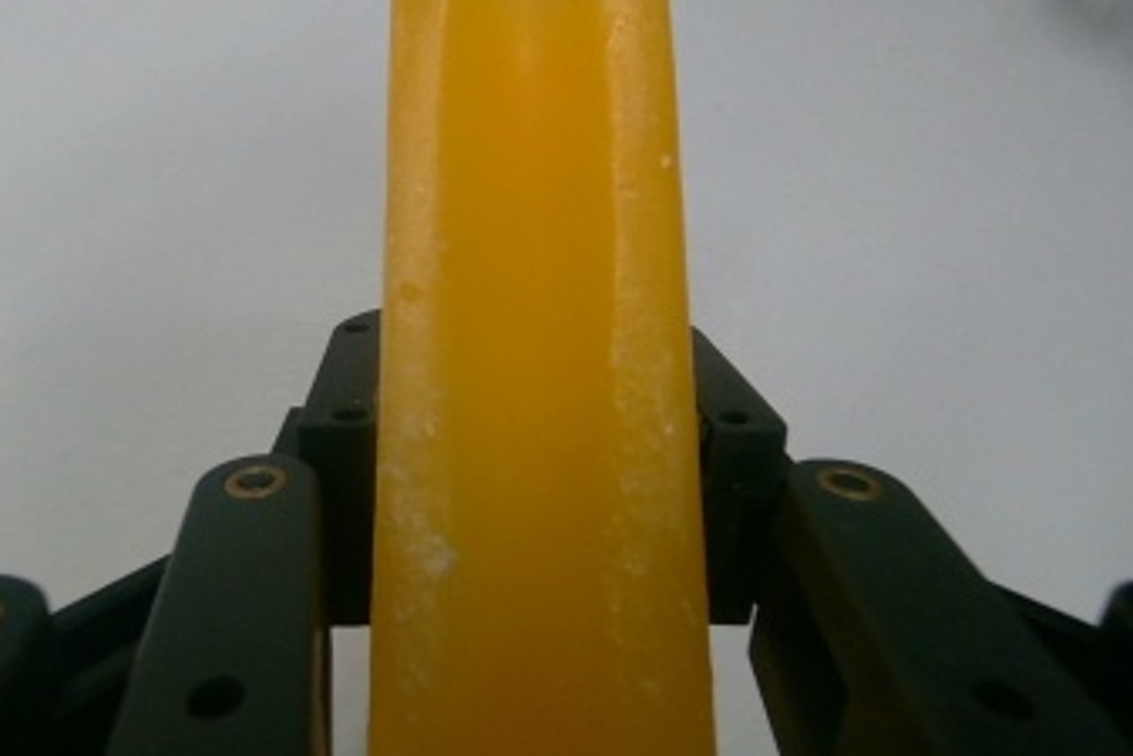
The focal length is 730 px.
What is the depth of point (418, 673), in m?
0.069
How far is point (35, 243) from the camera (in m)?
0.188
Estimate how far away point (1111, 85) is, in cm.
24.4
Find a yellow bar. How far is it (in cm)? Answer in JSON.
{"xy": [539, 670], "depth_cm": 6.8}
